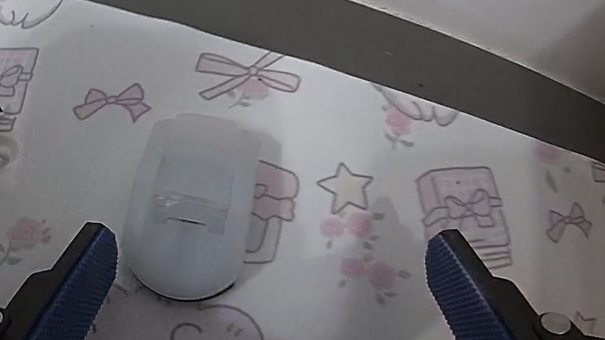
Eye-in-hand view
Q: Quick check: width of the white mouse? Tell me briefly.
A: The white mouse: about 1.5 in.
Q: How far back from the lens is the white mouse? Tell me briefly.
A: Estimated at 5.0 in.
